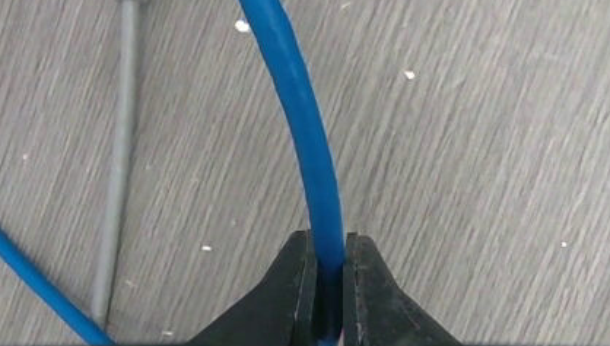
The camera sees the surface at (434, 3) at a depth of 0.215 m.
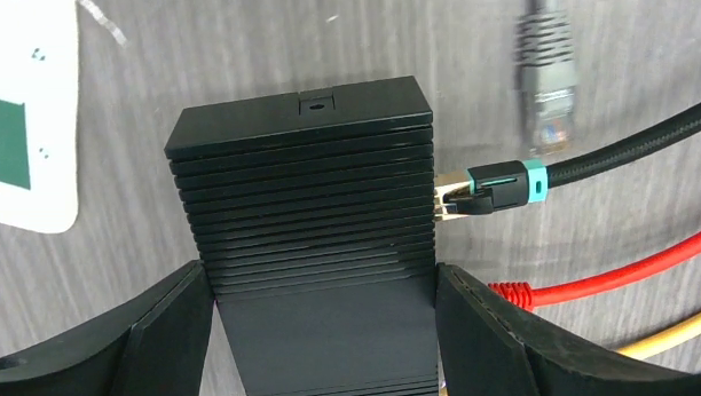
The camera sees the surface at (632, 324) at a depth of 0.188 m.
